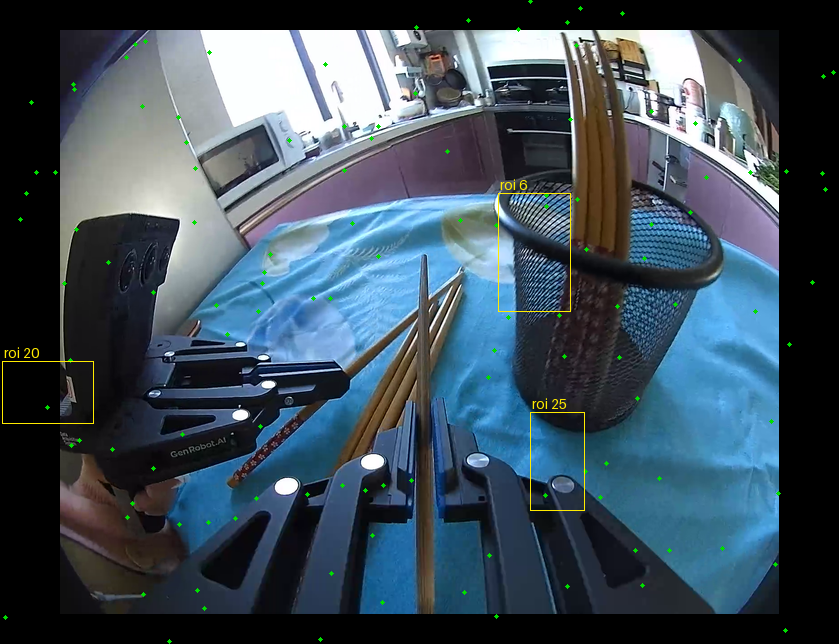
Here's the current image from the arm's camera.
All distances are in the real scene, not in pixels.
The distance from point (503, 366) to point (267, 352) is 195 mm.
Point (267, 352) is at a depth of 219 mm.
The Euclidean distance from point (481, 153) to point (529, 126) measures 473 mm.
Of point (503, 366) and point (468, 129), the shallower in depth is point (503, 366).
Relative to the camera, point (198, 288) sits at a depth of 388 mm.
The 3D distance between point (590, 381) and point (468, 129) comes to 2099 mm.
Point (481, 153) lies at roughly 1803 mm from the camera.
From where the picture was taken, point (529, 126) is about 1532 mm away.
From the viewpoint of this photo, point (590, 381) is 97 mm away.
